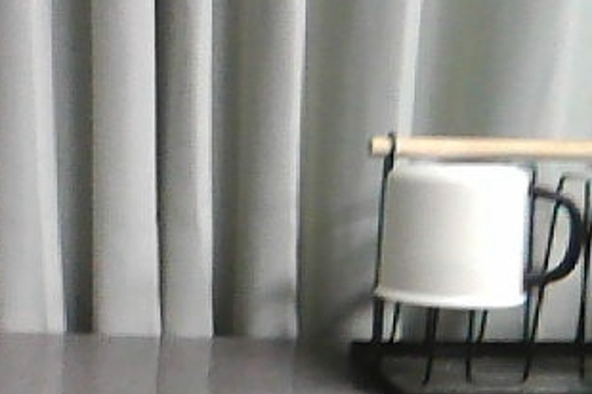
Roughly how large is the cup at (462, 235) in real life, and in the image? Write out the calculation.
Real size ≈ 13.1 cm
Edges: (382, 230), (580, 243)
Size in pixels = √((580 − 382)² + (243 − 230)²) = 198 px
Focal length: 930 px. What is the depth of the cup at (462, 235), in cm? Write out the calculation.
Depth = focal length × real size ÷ size in pixels = 930 × 13.1 ÷ 198 = 61.5 cm
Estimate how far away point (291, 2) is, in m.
0.755
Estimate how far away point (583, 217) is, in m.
0.634
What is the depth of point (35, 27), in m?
0.727
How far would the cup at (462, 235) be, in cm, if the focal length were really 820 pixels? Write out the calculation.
Depth = focal length × real size ÷ size in pixels = 820 × 13.1 ÷ 198 = 54.3 cm
